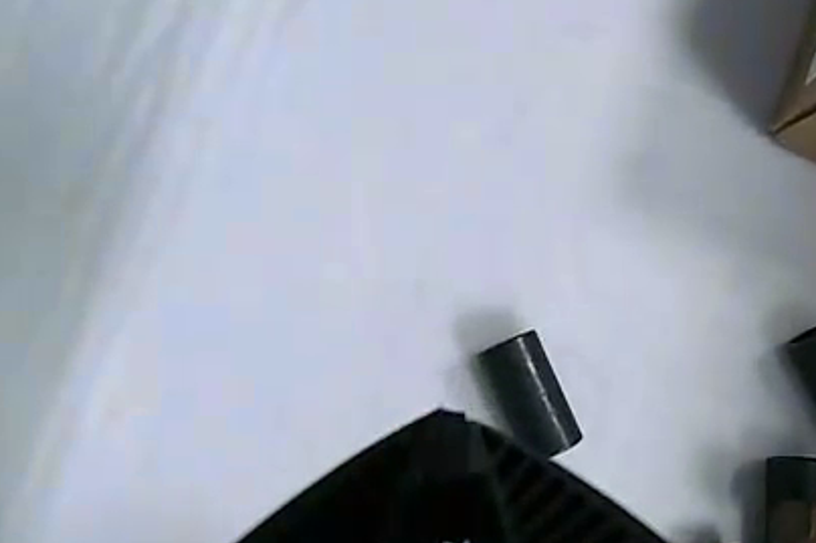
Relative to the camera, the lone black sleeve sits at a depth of 24.3 cm.
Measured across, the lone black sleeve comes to 1.6 cm.
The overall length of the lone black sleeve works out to 3.4 cm.
